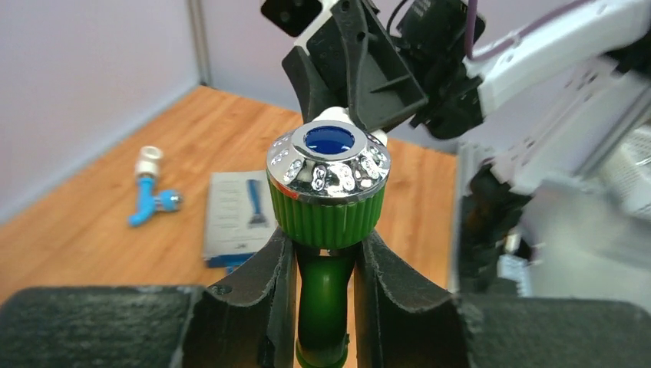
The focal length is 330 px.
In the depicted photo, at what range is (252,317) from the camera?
0.047 m

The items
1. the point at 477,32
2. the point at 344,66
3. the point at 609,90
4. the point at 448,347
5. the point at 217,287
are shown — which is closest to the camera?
the point at 448,347

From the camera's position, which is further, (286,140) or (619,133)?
(619,133)

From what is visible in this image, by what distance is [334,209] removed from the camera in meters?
0.097

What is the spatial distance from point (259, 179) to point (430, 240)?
1.094 ft

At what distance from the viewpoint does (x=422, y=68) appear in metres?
0.319

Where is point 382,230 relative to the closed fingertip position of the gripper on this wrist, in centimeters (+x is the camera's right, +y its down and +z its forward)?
(9.5, 6.2, 45.8)

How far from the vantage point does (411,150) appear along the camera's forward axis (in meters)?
0.801

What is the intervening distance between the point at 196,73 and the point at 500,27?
76.5 cm

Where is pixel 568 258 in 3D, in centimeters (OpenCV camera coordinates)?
(43.6, 13.2, 60.4)

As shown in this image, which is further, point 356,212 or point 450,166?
point 450,166

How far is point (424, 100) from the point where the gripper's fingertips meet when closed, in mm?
138

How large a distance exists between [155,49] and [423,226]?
0.714 m

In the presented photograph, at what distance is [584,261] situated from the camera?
604 mm

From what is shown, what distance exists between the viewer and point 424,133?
0.844 m

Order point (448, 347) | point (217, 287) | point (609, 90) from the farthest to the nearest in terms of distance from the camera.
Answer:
point (609, 90), point (217, 287), point (448, 347)

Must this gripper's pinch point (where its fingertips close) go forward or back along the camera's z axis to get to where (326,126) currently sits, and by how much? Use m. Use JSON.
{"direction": "back", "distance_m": 0.039}

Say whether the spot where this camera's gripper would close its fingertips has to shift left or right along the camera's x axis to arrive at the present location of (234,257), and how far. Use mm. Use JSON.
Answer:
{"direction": "left", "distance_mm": 145}

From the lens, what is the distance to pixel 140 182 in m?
0.591

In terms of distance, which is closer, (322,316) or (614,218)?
(322,316)

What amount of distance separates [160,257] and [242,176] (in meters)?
0.196

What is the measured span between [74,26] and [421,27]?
0.612 metres

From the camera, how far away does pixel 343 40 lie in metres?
0.238

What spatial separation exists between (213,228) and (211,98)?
0.472m

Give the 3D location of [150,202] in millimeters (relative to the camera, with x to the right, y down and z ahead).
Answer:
(-310, 26, 564)

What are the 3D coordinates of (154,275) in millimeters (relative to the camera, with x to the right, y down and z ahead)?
(-265, 133, 494)

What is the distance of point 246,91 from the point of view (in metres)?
0.948
